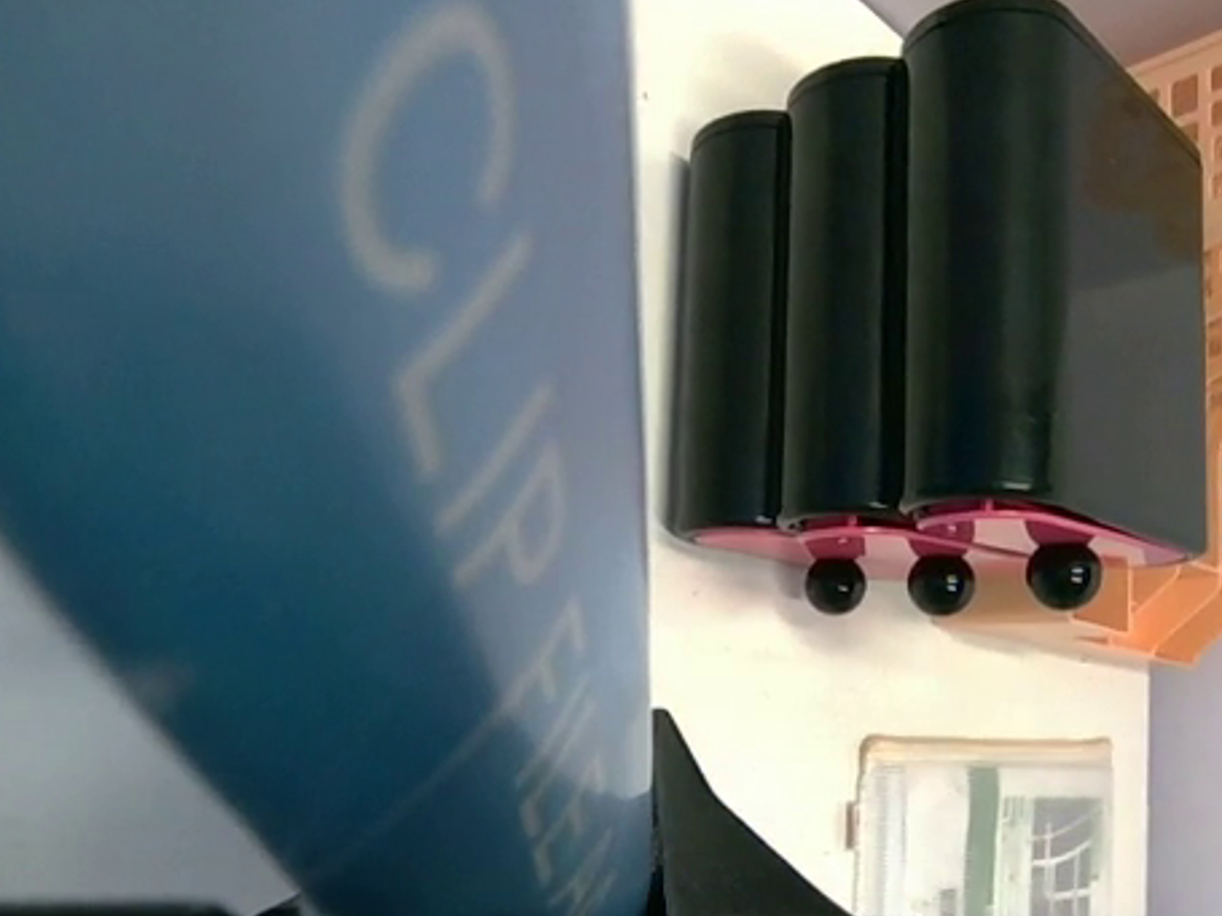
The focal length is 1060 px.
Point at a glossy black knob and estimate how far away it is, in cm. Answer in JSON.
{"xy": [1062, 576], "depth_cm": 43.2}
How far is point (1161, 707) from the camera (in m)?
0.91
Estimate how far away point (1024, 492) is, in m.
0.37
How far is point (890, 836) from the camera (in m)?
0.60
